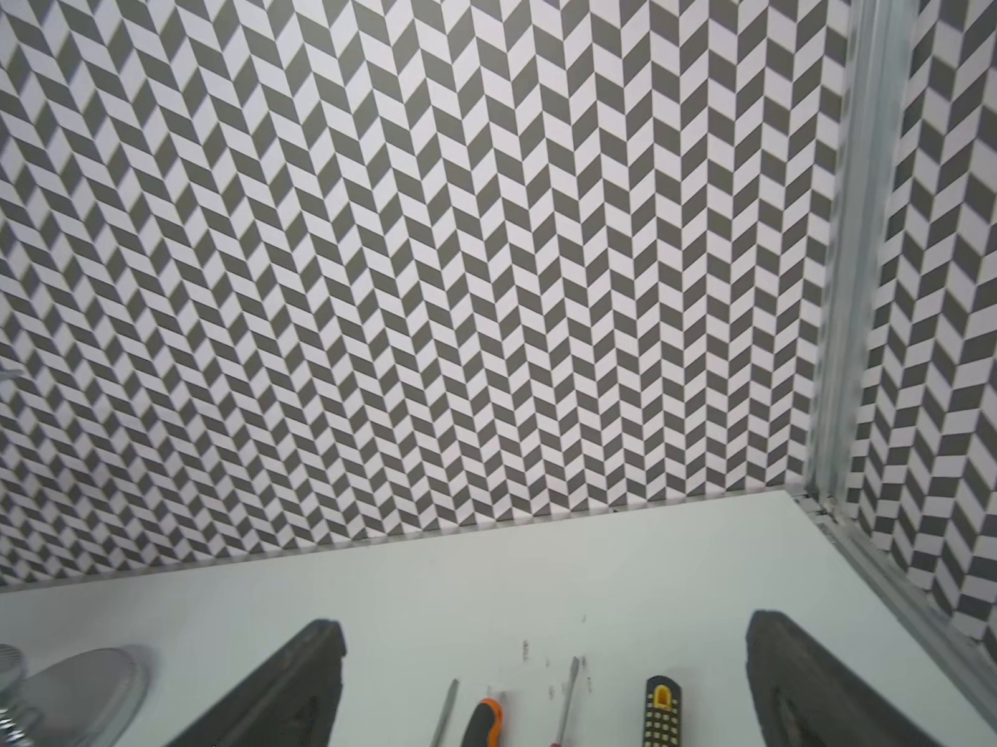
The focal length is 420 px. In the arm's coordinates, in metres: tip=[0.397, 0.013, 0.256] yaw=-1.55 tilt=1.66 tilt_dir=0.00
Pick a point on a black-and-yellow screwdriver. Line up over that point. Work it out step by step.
Black-and-yellow screwdriver: at (662, 712)
Where the gripper would land: below the image
Gap right in the image ~ 0.055 m
Gap up in the image ~ 0.115 m
Image right, in the arm's axes = (cos(yaw), sin(yaw)) = (cos(-1.55), sin(-1.55)) = (0.021, -1.000)
Image up, in the arm's axes = (-sin(yaw), cos(yaw)) = (1.000, 0.021)
Move = gap right * image right + gap up * image up = 0.055 * (0.021, -1.000) + 0.115 * (1.000, 0.021) = (0.116, -0.053) m
New position = tip + move = (0.397, 0.013) + (0.116, -0.053) = (0.513, -0.040) m
Length of the move = sqrt(0.116**2 + (-0.053)**2) = 0.128 m
Lined up already (within 0.02 m)? 0.128 >= 0.02, so no
